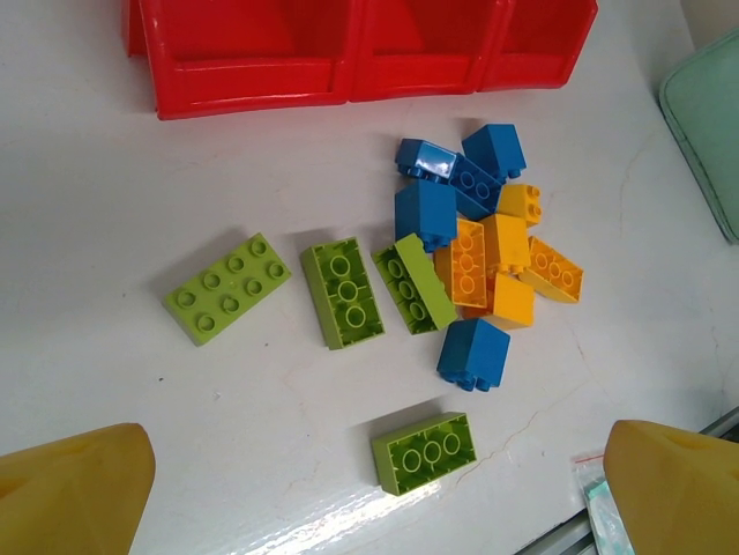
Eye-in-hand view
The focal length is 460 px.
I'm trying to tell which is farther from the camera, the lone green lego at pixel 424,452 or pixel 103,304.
the lone green lego at pixel 424,452

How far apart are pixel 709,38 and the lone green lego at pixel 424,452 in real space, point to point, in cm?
74.0 cm

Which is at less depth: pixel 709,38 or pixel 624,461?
pixel 624,461

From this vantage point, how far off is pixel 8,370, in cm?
20.7 cm

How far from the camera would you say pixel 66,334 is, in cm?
22.0 cm

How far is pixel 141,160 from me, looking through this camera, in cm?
25.3 cm

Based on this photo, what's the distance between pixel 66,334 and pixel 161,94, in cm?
12.9 cm

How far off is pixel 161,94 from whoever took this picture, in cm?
22.9 cm

